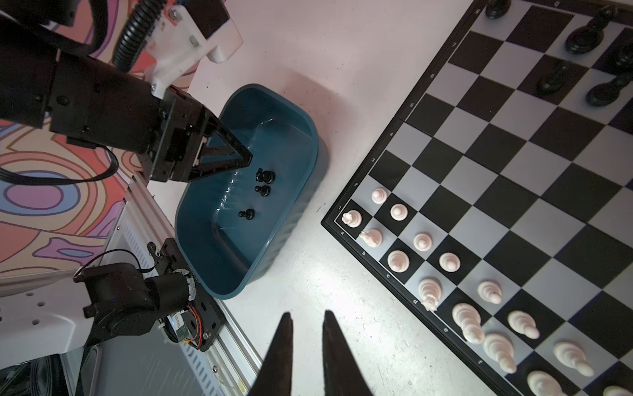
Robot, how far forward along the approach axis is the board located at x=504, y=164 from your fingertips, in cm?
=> Roughly 12.3 centimeters.
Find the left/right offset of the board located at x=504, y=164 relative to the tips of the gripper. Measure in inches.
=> 7.0 inches to the right or so.
